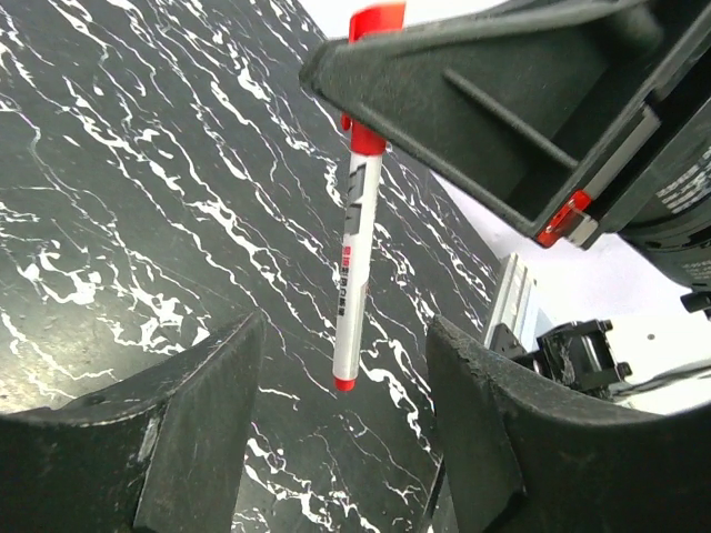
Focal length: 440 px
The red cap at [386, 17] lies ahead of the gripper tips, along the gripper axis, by 47 millimeters.
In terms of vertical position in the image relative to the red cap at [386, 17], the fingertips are further down.
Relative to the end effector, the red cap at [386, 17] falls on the right.
